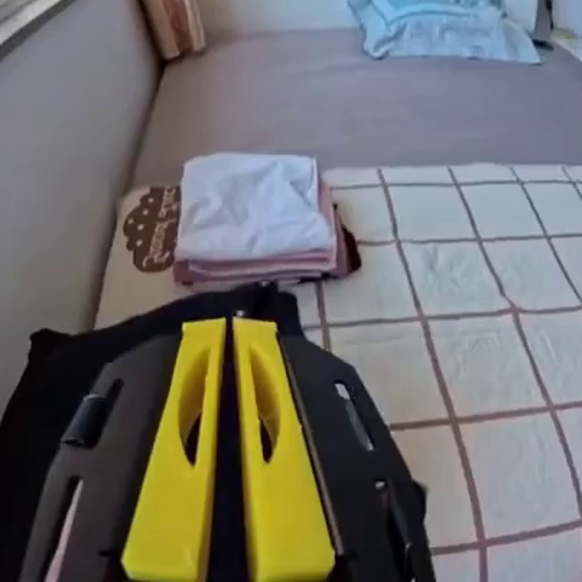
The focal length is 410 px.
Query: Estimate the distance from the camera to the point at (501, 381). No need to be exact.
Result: 2 feet
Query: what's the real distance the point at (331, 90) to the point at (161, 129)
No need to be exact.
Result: 2 feet
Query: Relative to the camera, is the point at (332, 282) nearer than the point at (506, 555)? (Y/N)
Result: N
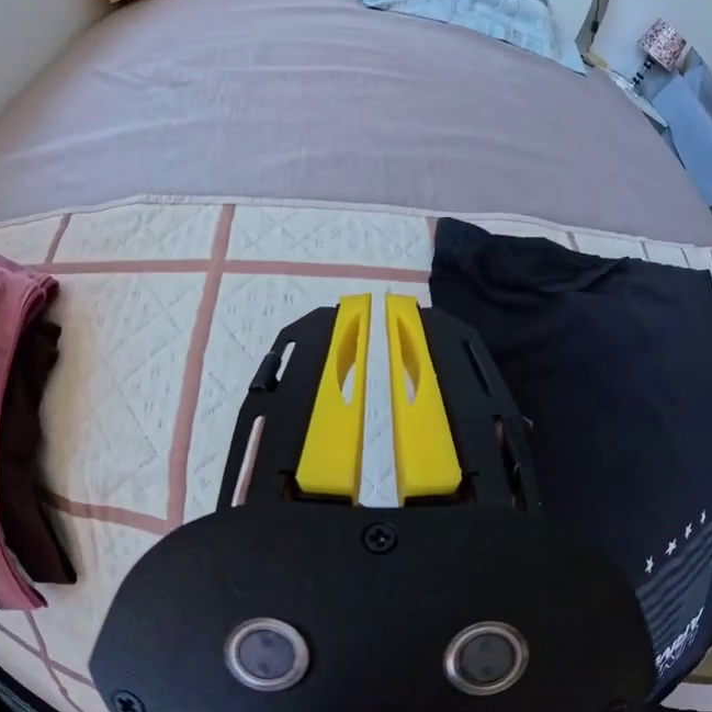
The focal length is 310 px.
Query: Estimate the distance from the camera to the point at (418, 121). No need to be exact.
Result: 1 foot
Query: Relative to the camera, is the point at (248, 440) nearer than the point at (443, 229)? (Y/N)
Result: Y
